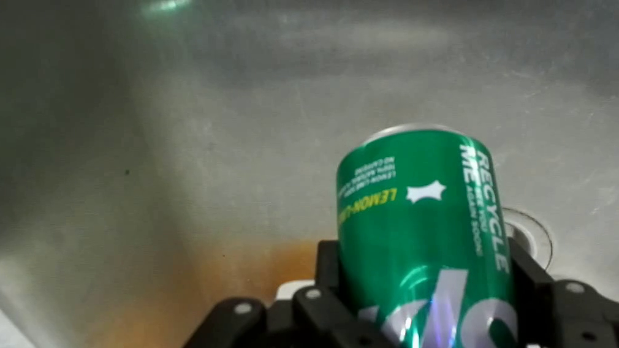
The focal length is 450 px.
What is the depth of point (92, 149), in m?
0.150
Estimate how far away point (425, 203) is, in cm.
13.4
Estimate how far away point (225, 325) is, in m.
0.110
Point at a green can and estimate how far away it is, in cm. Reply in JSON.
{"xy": [415, 233], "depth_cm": 13.1}
